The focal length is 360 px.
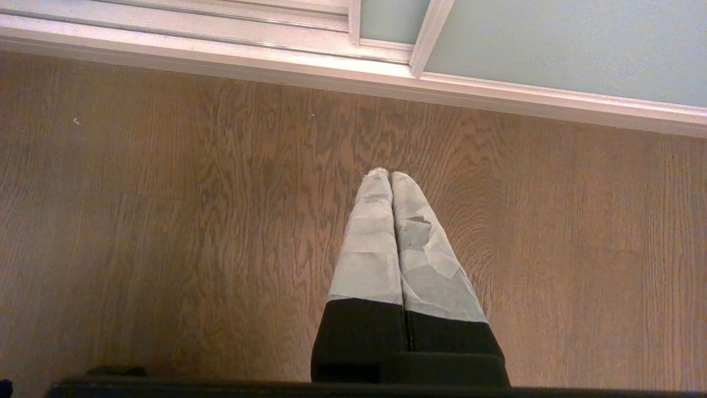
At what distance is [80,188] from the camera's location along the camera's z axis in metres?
0.605

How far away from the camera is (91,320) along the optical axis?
1.929 ft

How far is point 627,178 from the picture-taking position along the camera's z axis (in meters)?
0.659

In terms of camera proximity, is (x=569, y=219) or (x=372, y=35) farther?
(x=569, y=219)

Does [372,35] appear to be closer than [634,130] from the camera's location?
Yes

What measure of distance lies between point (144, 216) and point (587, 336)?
819 millimetres

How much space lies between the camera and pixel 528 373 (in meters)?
0.629

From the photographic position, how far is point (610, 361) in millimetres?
643

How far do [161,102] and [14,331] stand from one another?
0.451m

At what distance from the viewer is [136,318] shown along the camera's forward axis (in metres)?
0.591

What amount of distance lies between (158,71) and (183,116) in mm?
95

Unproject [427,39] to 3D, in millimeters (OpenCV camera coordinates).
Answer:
(92, -211, 460)

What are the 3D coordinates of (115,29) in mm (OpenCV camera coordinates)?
(-385, -275, 559)

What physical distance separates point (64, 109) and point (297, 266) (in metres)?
0.493

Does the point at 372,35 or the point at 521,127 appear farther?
the point at 521,127

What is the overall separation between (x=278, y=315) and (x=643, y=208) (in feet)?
2.293

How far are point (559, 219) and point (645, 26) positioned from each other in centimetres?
34.5

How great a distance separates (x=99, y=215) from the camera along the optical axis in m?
0.602

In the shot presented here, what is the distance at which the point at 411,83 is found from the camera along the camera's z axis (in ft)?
1.910

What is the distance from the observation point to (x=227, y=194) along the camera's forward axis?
2.016 ft

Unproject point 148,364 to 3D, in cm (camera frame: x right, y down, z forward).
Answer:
(-34.8, 27.3, 58.6)
